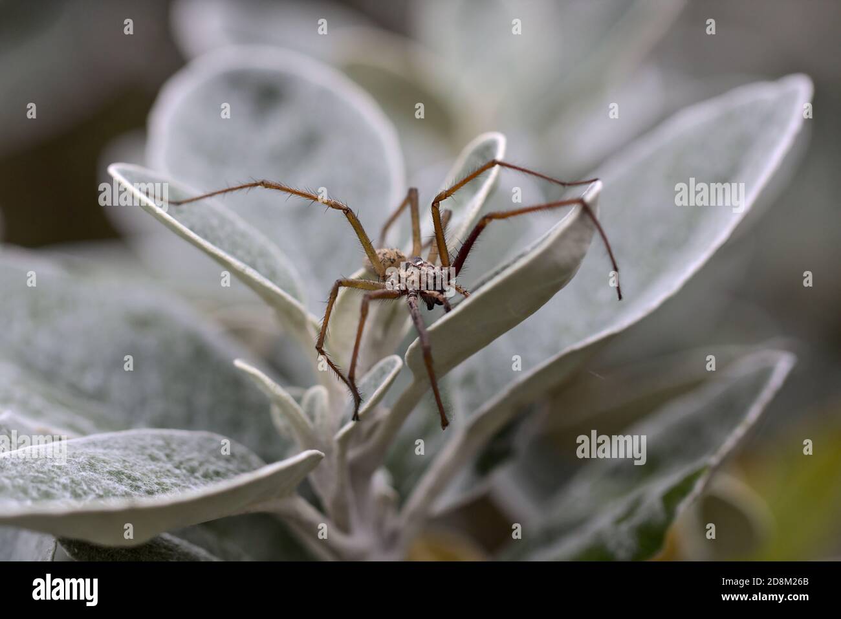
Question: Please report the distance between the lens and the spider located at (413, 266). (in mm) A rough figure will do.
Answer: 145

